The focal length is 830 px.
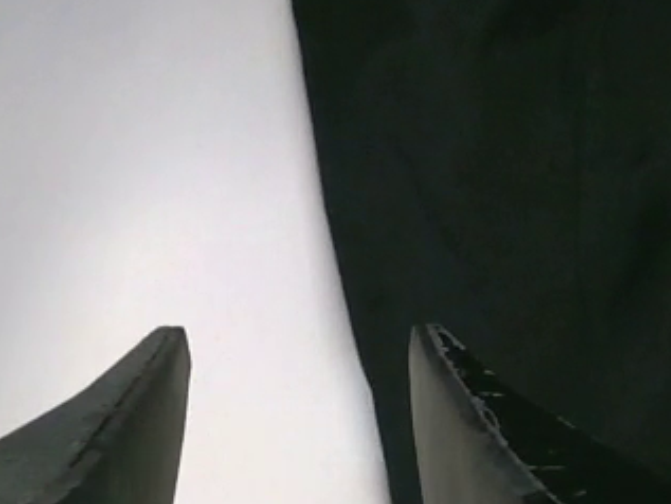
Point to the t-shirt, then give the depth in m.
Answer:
[617,115], 0.250 m

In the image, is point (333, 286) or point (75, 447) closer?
point (75, 447)

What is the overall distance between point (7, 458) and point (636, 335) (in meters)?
0.252

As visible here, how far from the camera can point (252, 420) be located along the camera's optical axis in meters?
0.272

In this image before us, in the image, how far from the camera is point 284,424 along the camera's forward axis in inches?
10.89

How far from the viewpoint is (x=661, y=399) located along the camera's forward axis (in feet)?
1.031

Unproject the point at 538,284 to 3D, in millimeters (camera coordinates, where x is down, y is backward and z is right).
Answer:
(10, -273, 66)

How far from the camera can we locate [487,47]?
0.233 meters

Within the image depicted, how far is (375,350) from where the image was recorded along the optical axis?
0.267m

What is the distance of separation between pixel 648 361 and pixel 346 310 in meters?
0.118

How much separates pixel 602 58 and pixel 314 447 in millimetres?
156

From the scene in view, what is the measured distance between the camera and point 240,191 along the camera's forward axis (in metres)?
0.240

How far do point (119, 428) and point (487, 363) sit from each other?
200 millimetres

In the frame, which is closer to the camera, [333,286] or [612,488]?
[612,488]

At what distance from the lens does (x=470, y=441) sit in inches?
3.82

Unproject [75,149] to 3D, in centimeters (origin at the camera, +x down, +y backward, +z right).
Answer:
(-2.8, -22.1, -7.1)

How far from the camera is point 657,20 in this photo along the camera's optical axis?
0.786ft

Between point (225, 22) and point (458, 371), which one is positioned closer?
point (458, 371)
